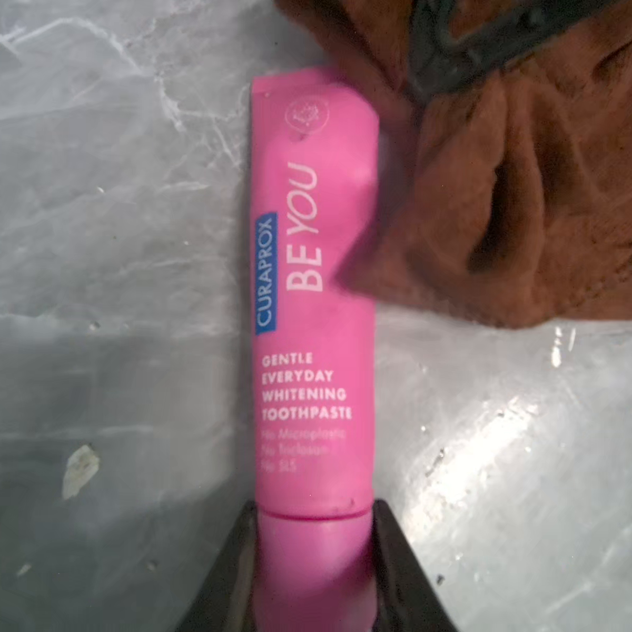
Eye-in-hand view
Distance from the fingertips to the toothpaste tube @ (314, 338): 46 mm.
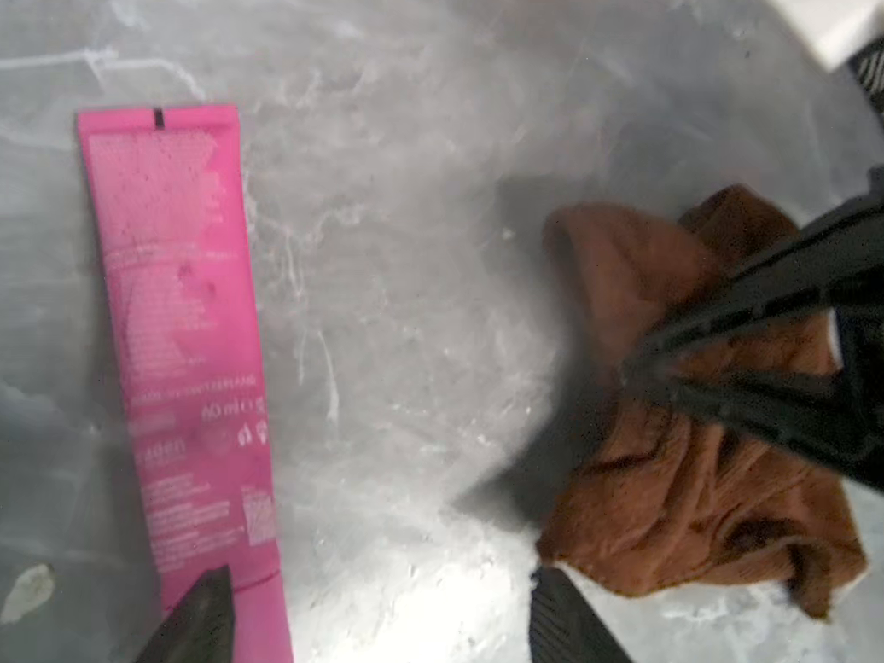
Distance from the fingertips to the brown cloth @ (700, 495): 128 mm.
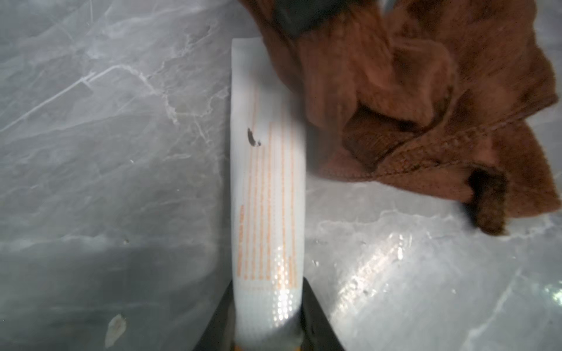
Distance from the fingertips to the toothpaste tube: 42 mm.
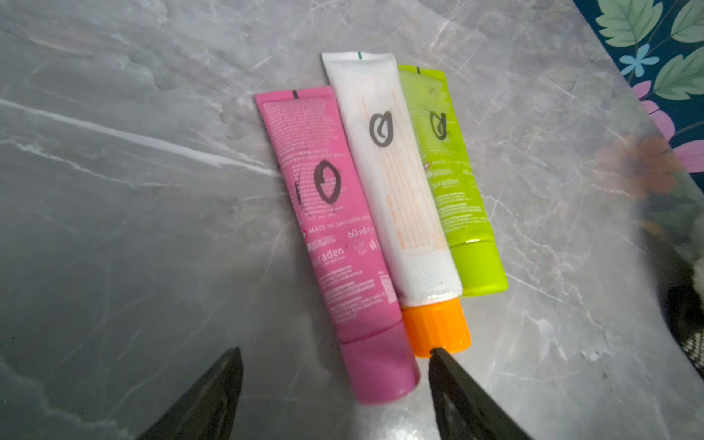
Distance from the fingertips to the pink tube @ (334, 235): 46 mm.
